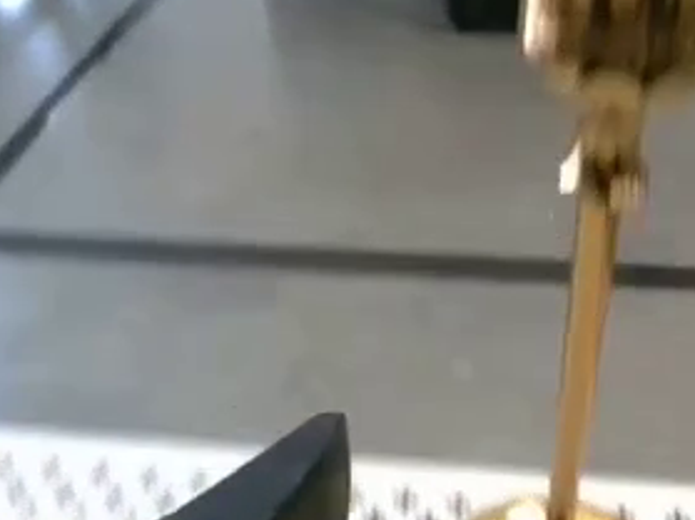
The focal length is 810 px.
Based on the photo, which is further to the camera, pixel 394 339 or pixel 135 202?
pixel 135 202

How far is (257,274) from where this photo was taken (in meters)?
1.851

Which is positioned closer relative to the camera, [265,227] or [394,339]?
[394,339]

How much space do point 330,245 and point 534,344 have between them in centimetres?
55.0

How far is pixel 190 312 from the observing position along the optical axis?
179.0 cm

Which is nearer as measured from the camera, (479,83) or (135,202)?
(135,202)

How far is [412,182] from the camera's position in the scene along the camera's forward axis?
2.036 metres

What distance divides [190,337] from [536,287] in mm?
730

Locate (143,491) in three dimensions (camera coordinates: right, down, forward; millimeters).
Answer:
(-61, 71, 253)

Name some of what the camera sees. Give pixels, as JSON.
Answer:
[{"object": "gold candle stick holder", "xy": [571, 473]}]

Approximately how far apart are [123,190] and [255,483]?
215.1 cm

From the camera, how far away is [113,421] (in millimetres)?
1584

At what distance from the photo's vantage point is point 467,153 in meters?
2.115

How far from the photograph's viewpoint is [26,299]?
189.2 centimetres

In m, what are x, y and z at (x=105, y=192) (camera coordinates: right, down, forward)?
(-0.592, -0.163, 2.157)

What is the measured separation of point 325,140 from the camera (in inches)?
87.20

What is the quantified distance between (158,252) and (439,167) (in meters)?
0.710

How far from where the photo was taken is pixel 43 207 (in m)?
2.145
